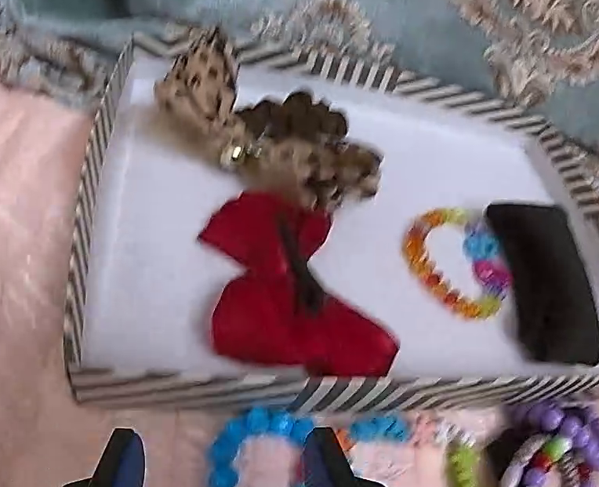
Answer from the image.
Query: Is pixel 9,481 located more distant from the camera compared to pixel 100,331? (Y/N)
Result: N.
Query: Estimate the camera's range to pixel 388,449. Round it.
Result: About 18 cm.
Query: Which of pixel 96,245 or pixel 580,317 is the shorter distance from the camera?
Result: Pixel 96,245.
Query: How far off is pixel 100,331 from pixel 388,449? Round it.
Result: About 13 cm.
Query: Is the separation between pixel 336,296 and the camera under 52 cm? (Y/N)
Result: Y.
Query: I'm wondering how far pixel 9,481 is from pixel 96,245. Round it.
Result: About 10 cm.
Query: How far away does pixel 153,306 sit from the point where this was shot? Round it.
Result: About 19 cm.
